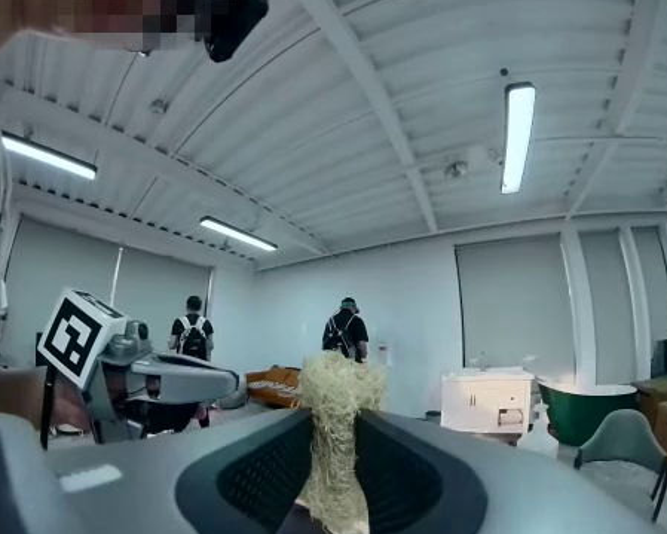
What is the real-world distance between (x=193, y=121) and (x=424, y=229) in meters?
2.883

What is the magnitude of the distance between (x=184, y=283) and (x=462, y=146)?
4.502m

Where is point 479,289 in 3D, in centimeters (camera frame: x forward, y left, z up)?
(270.7, -196.3, -25.4)

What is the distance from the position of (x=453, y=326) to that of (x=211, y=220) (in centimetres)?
325.5

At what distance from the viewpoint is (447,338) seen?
8.790ft

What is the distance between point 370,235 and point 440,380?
232.0 centimetres

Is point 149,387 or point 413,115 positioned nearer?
point 149,387

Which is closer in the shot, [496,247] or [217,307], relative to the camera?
[496,247]

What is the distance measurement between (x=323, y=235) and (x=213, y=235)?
1.874 metres

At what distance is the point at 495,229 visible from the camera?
2.708 m

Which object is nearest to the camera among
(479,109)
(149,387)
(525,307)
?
(149,387)

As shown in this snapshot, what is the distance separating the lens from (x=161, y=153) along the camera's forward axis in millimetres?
1757

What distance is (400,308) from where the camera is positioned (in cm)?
311.4

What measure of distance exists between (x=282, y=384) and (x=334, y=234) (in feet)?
8.597

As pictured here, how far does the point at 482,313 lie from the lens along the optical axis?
260.8 cm

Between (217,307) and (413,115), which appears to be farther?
(217,307)

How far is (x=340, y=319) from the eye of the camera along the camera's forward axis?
2301 mm

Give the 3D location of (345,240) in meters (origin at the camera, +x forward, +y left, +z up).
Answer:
(3.707, -0.194, 0.442)

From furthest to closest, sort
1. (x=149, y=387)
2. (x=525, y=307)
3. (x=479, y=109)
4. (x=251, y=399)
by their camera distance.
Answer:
(x=251, y=399), (x=525, y=307), (x=479, y=109), (x=149, y=387)

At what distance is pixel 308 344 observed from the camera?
3724 mm

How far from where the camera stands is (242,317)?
171.82 inches

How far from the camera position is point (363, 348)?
2103 millimetres

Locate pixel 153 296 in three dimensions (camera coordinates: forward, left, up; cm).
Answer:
(319.6, 303.6, -41.0)
